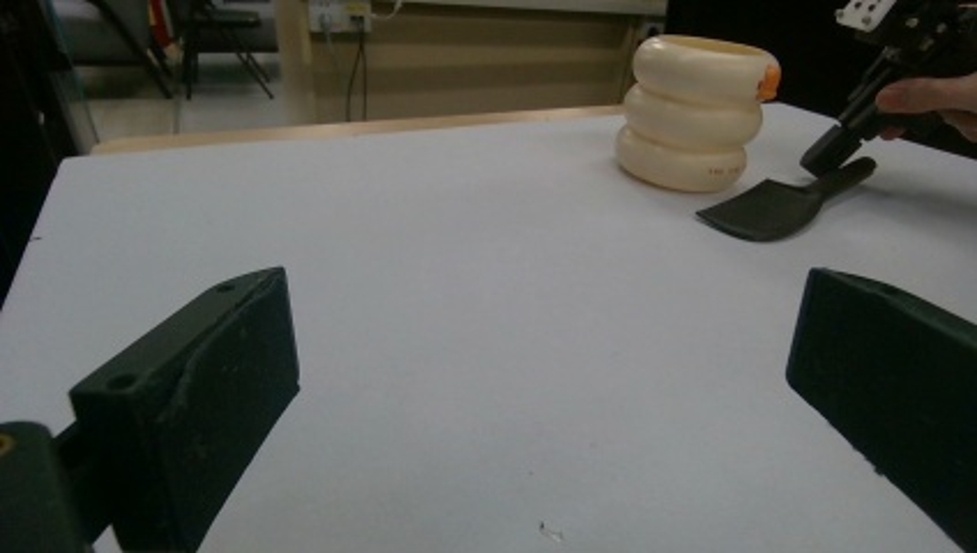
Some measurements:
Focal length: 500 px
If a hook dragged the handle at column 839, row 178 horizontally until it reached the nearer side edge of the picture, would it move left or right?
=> Right
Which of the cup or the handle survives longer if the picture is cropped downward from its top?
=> The handle
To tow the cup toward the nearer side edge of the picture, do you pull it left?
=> No
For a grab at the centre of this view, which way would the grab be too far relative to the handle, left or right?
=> Left
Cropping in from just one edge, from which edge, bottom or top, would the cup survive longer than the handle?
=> Bottom
